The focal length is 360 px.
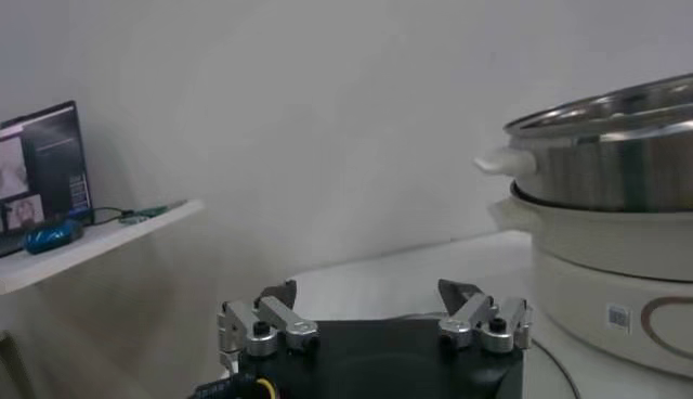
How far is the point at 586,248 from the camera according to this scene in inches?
12.22

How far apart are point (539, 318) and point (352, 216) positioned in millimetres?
400

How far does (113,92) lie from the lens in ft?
2.463

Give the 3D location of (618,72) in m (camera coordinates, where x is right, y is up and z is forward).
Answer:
(0.457, 0.222, 0.598)

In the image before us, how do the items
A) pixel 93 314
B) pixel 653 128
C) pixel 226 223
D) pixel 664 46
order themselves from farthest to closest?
pixel 93 314 → pixel 226 223 → pixel 664 46 → pixel 653 128

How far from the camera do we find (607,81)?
23.77 inches

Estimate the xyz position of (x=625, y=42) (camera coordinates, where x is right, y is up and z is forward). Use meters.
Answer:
(0.459, 0.266, 0.586)

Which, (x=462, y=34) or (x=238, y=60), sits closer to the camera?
(x=462, y=34)

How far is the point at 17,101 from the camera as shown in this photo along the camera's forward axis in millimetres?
787

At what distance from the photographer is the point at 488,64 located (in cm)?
62.9

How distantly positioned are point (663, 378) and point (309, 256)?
1.911 ft

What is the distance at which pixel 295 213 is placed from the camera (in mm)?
744

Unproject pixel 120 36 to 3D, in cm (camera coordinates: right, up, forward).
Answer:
(-47.1, 34.1, 72.3)

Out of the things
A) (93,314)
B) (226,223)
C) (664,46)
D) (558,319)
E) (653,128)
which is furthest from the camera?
(93,314)

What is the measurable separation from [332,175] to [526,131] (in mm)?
433

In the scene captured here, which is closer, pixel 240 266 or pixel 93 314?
pixel 240 266

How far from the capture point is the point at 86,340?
0.898 m

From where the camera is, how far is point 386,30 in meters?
0.644

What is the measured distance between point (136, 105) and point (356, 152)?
48.0 centimetres

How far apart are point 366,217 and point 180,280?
46.1 cm

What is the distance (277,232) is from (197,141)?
0.254 metres

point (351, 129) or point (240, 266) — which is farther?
point (240, 266)

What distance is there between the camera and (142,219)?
527 mm
